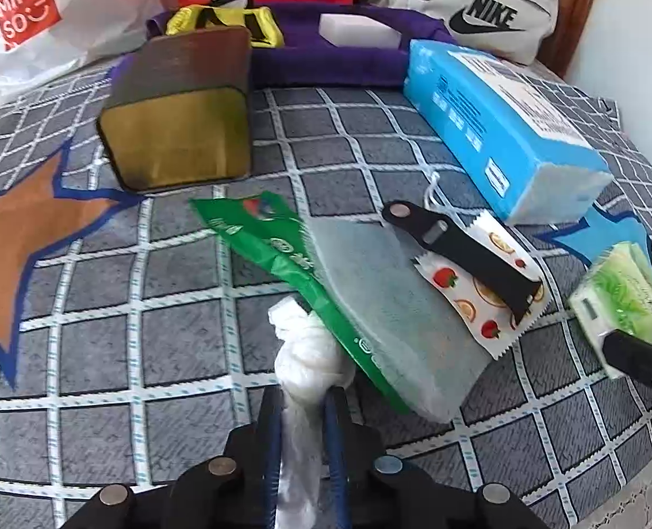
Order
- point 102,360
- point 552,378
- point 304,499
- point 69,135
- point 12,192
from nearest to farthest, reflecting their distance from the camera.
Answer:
1. point 304,499
2. point 102,360
3. point 552,378
4. point 12,192
5. point 69,135

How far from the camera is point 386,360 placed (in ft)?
0.379

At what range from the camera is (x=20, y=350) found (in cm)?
11.9

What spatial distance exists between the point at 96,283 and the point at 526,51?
0.650 metres

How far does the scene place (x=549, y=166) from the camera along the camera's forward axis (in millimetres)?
158

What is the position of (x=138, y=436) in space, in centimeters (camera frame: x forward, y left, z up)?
(10.9, 7.2, -6.4)

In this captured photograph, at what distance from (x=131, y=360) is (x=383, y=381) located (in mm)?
100

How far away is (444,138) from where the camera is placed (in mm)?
241

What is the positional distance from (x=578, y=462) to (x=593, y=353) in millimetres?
66

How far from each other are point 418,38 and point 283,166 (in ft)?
1.050

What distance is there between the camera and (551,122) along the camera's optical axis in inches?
7.21

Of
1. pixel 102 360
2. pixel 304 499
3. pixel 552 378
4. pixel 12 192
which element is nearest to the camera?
pixel 304 499

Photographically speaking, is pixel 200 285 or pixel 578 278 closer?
pixel 200 285

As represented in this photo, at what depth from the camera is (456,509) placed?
62 mm

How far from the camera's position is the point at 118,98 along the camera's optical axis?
0.143 m

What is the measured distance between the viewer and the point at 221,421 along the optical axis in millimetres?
118

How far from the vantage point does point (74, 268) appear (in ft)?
0.489

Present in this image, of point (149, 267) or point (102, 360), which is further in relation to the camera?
point (149, 267)

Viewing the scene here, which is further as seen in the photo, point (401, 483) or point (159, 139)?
point (159, 139)

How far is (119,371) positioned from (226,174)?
0.120 meters

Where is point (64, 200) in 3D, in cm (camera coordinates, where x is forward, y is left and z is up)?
(17.7, 16.4, 4.7)

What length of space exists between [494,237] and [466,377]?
8.5 centimetres

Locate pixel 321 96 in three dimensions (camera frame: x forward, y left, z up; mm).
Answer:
(262, 2, 135)
